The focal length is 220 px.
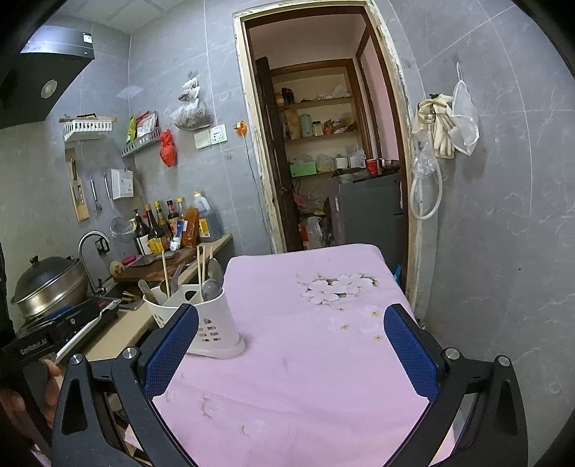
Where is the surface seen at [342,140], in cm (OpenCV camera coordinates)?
(56.4, -107.9, 211.1)

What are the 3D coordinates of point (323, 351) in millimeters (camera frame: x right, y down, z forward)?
(59, 186, 342)

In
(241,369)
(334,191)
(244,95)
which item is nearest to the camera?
(241,369)

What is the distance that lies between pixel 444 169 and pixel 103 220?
160.4 cm

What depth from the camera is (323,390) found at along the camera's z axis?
0.878 feet

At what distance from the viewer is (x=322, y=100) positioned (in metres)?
1.911

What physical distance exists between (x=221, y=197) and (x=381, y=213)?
98.6 centimetres

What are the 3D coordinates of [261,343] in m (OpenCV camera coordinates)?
(-0.051, 0.192, 0.386)

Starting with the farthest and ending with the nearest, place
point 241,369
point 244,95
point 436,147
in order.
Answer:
point 244,95 → point 436,147 → point 241,369

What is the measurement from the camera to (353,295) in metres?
0.479

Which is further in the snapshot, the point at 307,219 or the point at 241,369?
the point at 307,219

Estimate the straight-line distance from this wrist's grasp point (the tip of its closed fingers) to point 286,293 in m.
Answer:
0.420

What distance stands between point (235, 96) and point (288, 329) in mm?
1008

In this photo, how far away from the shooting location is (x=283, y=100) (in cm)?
191.9

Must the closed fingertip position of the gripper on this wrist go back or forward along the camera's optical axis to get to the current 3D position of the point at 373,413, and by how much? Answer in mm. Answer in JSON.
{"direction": "forward", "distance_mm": 82}

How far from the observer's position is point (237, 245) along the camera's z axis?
1.134 m

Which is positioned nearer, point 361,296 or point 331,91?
point 361,296

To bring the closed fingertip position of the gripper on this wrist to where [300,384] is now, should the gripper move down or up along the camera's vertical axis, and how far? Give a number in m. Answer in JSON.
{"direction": "down", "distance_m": 0.179}

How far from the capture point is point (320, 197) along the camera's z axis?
2.209m

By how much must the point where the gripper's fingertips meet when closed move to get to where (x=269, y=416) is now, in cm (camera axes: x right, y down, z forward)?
(-2.7, 19.9, 10.0)

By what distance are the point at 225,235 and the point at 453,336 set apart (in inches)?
49.98

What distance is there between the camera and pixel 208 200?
1063mm

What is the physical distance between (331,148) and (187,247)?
1810mm

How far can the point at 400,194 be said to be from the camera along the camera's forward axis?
1.304 metres

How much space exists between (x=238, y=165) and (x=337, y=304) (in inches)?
31.83

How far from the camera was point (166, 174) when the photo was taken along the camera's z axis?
1.033 metres

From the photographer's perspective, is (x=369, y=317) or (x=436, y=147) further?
(x=436, y=147)
